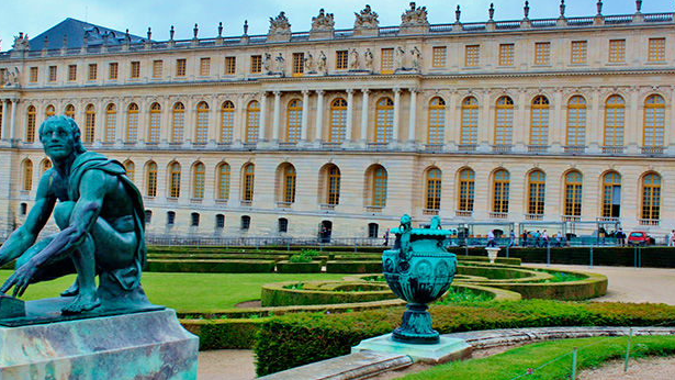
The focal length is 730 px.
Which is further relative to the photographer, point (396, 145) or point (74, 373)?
point (396, 145)

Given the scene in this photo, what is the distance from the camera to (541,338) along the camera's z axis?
39.9 feet

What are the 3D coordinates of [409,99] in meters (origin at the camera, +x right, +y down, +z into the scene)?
(5.26, -6.58, 53.22)

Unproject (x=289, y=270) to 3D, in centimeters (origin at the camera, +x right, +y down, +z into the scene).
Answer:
(-189, 315, 2831)

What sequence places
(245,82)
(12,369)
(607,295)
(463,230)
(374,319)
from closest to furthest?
(12,369) → (374,319) → (607,295) → (463,230) → (245,82)

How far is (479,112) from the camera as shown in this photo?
171ft

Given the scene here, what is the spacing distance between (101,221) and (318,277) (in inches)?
763

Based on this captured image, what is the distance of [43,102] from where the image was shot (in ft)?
215

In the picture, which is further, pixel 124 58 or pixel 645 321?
pixel 124 58

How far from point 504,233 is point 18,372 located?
155 feet

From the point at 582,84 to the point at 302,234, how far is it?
2226 centimetres

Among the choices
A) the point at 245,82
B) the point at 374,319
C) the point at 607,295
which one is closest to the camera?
the point at 374,319

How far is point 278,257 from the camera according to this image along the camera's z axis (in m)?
31.7

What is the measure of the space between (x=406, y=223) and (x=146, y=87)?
5508 centimetres

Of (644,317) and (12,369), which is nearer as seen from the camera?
(12,369)

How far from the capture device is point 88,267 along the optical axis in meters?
5.54

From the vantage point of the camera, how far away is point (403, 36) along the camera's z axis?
53.0 metres

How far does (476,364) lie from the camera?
937cm

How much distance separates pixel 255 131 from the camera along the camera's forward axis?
58.6 meters

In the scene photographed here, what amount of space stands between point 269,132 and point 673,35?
2902 cm

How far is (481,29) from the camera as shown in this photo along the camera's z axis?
171 ft

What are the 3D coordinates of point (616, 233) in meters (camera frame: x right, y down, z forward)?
(16.42, 2.56, 43.52)

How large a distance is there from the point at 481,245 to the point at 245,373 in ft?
104
